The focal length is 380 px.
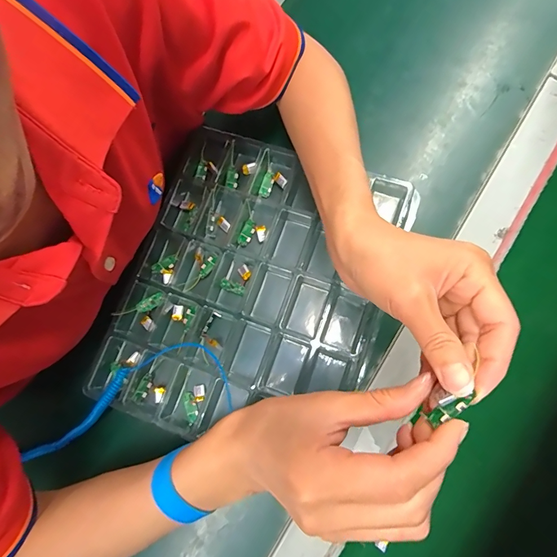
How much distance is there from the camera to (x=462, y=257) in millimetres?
212

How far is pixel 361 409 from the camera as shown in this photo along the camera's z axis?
0.207 meters

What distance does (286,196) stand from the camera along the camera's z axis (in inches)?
15.79

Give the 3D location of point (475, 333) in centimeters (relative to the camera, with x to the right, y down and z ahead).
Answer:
(11.2, 3.1, 21.6)

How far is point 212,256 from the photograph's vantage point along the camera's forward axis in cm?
39.2

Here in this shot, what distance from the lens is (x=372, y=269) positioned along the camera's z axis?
0.726ft

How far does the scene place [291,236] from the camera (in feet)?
1.282

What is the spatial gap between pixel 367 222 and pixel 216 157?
0.238m

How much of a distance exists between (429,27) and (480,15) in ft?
0.175

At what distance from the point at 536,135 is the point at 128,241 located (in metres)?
0.407

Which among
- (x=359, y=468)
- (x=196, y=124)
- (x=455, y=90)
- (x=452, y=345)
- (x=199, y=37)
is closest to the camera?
(x=359, y=468)

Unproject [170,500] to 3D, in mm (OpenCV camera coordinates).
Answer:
(-71, 147, 250)

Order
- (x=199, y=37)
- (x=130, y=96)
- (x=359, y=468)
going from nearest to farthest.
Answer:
(x=359, y=468) → (x=130, y=96) → (x=199, y=37)

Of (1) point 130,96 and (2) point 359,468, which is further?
(1) point 130,96

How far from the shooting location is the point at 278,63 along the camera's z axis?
1.039 ft

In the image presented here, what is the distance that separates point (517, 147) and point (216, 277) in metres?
0.329

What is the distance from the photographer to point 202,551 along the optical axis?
33.5cm

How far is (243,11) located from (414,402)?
0.285 metres

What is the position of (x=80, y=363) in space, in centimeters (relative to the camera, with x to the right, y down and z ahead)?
(-24.5, 10.6, 47.0)

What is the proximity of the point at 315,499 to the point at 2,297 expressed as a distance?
195 mm

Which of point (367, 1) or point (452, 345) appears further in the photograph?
point (367, 1)

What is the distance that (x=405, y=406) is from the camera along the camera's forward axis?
0.661 ft
